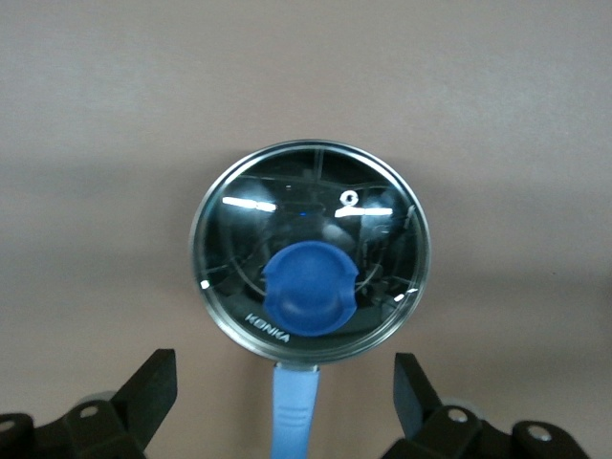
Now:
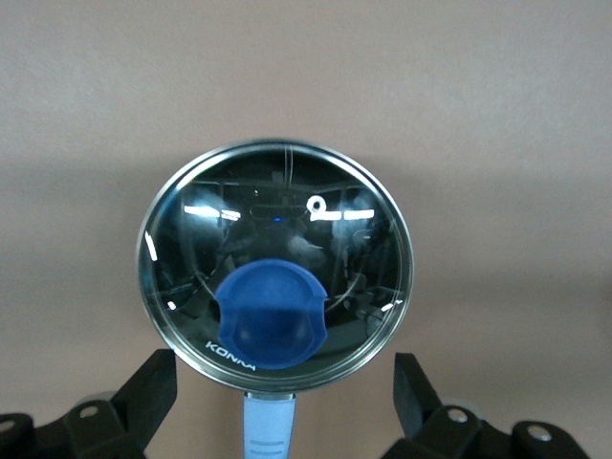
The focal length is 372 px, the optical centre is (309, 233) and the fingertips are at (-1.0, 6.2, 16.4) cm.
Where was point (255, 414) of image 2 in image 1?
[284, 383]
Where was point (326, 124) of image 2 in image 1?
[354, 128]
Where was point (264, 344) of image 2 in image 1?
[302, 314]
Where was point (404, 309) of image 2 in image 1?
[419, 295]
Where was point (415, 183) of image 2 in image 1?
[432, 183]
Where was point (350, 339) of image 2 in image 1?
[364, 324]
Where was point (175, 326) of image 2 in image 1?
[219, 301]
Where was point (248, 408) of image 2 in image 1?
[277, 378]
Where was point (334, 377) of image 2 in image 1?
[355, 351]
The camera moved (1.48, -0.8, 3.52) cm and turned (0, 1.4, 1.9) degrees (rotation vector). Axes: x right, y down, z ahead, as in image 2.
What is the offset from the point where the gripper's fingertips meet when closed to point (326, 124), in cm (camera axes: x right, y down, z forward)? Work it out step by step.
In image 1: (354, 128)
Lens distortion: small
With the camera's turn undone = (354, 128) rotated by (0, -1.4, -1.9) degrees = (341, 127)
Disparity in x = 341 - 326 = 15 px
Pixels from centre = 341 - 309 = 32 px
Depth = (focal length × move right - pixels from centre × move ahead) / disparity = (372 × 1.48 - 32 × 3.52) / 15 = (550.56 - 112.64) / 15 = 437.92 / 15 = 29.2 cm
Right of the camera = (x - centre x) × depth / focal length = (326 - 309) × 29.2 / 372 = 1.3 cm
Down from the camera = (y - centre y) × depth / focal length = (124 - 233) × 29.2 / 372 = -8.6 cm
Offset = (right, down, depth) - fingertips = (1.3, -8.6, 29.2) - (-1.0, 6.2, 16.4) = (2.3, -14.8, 12.8) cm
Is that point where the fingertips would close? no
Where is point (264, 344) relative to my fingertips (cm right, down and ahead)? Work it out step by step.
In image 1: (302, 314)
Lens distortion: small
With the camera's turn undone = (302, 314) rotated by (0, -1.4, -1.9) degrees = (296, 314)
Disparity in x = 296 - 264 = 32 px
Pixels from centre = 296 - 309 = -13 px
Depth = (focal length × move right - pixels from centre × move ahead) / disparity = (372 × 1.48 - (-13) × 3.52) / 32 = (550.56 - (-45.76)) / 32 = 596.32 / 32 = 18.6 cm
Right of the camera = (x - centre x) × depth / focal length = (264 - 309) × 18.6 / 372 = -2.3 cm
Down from the camera = (y - centre y) × depth / focal length = (344 - 233) × 18.6 / 372 = 5.6 cm
Offset = (right, down, depth) - fingertips = (-2.3, 5.6, 18.6) - (-1.0, 6.2, 16.4) = (-1.3, -0.6, 2.2) cm
Is that point where the fingertips would close? no
